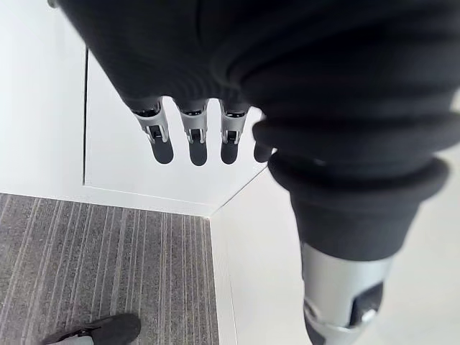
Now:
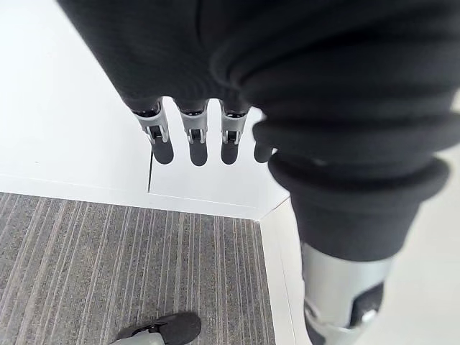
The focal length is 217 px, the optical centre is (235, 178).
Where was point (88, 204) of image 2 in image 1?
[9, 197]
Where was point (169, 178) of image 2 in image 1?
[109, 170]
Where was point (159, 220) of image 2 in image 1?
[97, 216]
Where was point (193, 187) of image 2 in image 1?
[138, 180]
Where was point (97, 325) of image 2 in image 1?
[16, 333]
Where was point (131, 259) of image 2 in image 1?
[61, 259]
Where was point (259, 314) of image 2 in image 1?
[203, 310]
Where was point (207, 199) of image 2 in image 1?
[154, 194]
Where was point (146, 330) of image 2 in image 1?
[76, 335]
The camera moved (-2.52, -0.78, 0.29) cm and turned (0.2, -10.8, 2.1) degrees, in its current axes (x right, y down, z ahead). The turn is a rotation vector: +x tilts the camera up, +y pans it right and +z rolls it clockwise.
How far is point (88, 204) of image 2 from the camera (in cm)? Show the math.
Same point in image 1: (9, 197)
Lens distortion: small
Without the rotation = (9, 197) rotated by (-0.2, 10.8, -2.1) degrees = (82, 201)
Disparity in x = 82 - 88 = -6 px, too small to triangulate
Depth: about 61.0 cm
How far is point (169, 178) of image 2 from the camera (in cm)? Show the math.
Same point in image 1: (109, 170)
Lens distortion: small
Without the rotation = (109, 170) rotated by (-0.2, 10.8, -2.1) degrees = (159, 175)
Disparity in x = 159 - 169 = -10 px
Pixels from centre = 159 - 235 = -76 px
Depth = (focal length * move right - pixels from centre * move ahead) / disparity = (217 * (-2.52) - (-76) * 0.29) / (-10) = (-546.84 - (-22.04)) / (-10) = -524.8 / (-10) = 52.5 cm
